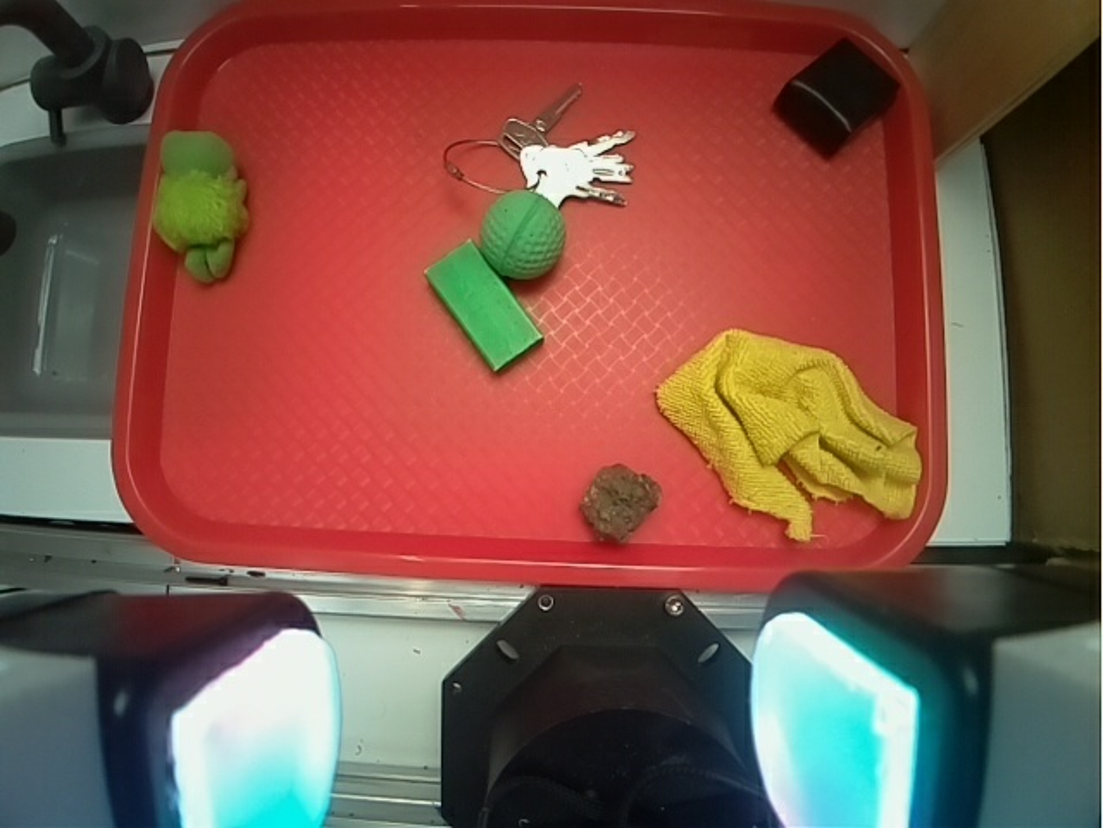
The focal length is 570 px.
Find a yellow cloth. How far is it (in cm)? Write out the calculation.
Location: (790, 425)
Edges: (700, 351), (873, 509)
Apparent size = sqrt((873 - 700)**2 + (509 - 351)**2) = 234 px
True size ~ 11.5 cm
Distance = focal length * true size / apparent size = 570 * 11.5 / 234 = 28.0 cm
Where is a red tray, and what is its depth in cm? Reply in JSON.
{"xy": [517, 549], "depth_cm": 27.0}
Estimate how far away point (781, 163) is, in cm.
29.6
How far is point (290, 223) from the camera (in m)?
0.295
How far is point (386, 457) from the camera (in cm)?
28.3
